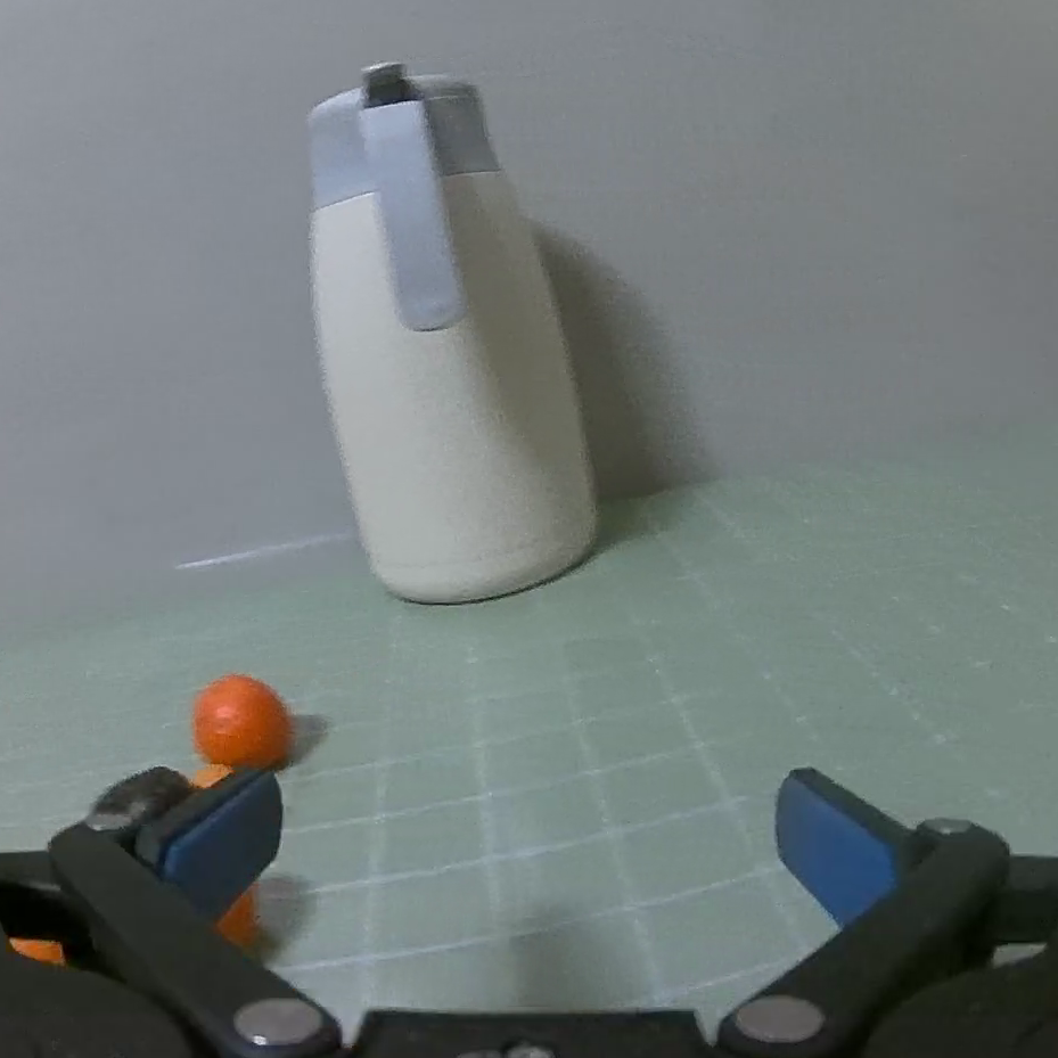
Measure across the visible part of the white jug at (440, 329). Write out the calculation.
Actual size ≈ 12.3 cm
Endpoints: (320, 356), (554, 305)
Size in the image = √((554 − 320)² + (356 − 305)²) = 239 px
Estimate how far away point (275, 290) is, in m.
0.506
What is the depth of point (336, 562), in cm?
55.1
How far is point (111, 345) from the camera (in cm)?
50.8
